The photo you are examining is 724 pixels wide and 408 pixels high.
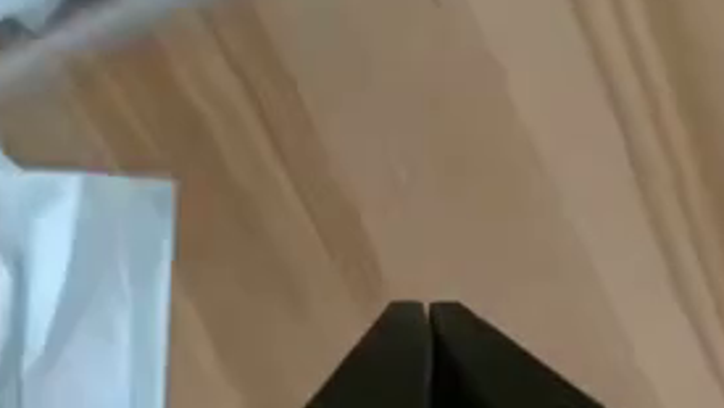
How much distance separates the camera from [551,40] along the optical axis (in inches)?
6.04

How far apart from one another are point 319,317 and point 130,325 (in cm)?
3.4

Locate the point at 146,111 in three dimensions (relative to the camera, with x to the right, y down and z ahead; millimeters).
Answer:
(-39, -17, 153)

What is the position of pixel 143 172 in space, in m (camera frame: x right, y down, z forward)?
(-0.040, -0.006, 0.154)

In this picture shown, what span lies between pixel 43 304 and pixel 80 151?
0.092ft

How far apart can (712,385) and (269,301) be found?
0.086m

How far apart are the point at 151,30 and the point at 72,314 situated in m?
0.053

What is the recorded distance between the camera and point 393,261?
15.9 centimetres

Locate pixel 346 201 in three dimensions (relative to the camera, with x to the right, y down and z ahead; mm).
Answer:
(-3, 0, 157)

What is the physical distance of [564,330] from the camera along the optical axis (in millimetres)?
163

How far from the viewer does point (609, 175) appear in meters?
0.158

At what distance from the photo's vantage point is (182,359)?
0.160 metres

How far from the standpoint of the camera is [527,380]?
0.269ft

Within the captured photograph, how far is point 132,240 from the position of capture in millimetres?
151

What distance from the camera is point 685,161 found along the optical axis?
0.518ft

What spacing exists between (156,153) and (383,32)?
0.046m

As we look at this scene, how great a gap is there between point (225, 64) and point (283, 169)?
21 mm

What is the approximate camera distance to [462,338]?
0.307 ft
